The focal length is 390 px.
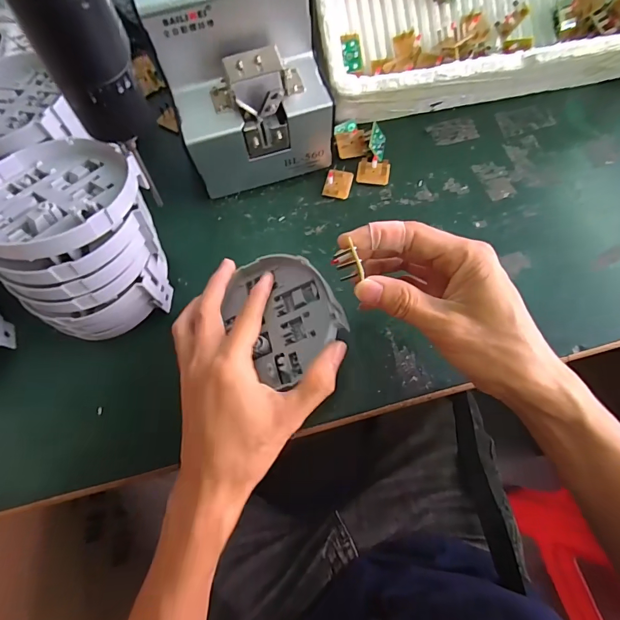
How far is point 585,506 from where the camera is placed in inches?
10.70

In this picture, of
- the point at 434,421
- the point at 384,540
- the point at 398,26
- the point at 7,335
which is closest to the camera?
the point at 7,335

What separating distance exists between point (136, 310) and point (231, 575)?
1.094ft

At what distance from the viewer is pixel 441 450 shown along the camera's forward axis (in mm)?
498

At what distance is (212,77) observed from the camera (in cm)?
32.3

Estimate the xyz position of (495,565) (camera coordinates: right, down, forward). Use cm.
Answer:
(19.1, 26.4, 40.4)

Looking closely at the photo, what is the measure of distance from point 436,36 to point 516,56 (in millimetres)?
88

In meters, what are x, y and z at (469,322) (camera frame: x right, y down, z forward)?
(0.092, 0.007, 0.226)

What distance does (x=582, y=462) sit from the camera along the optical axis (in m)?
0.248

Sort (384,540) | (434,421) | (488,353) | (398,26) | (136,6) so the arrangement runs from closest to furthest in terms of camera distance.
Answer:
(488,353) → (136,6) → (398,26) → (384,540) → (434,421)

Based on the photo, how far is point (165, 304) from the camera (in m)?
0.334

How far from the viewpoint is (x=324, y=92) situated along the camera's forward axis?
0.317 m

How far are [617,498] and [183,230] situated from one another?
38.0 cm

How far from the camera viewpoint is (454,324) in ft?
0.747

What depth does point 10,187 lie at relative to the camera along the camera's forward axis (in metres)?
0.269

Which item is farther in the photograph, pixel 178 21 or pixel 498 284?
pixel 178 21

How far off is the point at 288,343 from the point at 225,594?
0.337 metres

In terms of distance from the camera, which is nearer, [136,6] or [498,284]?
[498,284]

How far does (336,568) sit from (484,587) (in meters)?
0.154

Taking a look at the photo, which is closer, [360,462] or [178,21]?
[178,21]

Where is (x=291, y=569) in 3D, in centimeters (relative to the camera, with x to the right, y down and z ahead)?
(-2.1, 29.3, 44.0)

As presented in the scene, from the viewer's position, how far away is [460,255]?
0.763 ft

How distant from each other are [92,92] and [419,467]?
0.491 meters
